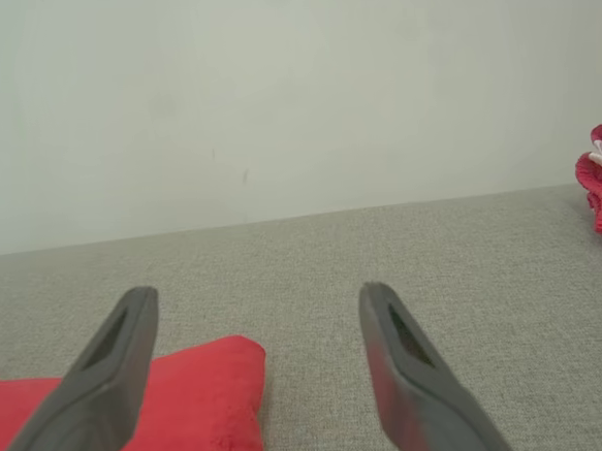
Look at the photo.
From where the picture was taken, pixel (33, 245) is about 695mm away.
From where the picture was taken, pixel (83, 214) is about 672mm away.
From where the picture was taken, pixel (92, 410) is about 75mm away.
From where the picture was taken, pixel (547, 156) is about 607mm away.
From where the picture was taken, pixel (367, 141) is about 614mm away.
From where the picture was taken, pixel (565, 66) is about 573mm away.
